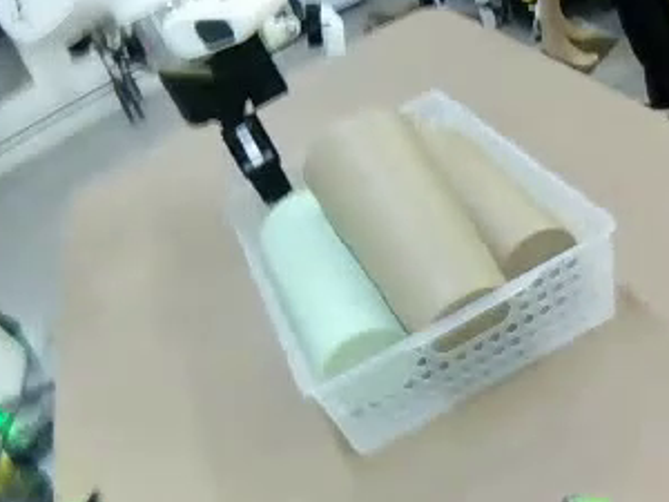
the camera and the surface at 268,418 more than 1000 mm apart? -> no
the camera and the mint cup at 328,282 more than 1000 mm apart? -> no
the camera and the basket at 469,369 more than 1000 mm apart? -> no
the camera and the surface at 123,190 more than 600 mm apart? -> yes
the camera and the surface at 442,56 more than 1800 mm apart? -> no
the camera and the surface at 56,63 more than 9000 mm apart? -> no
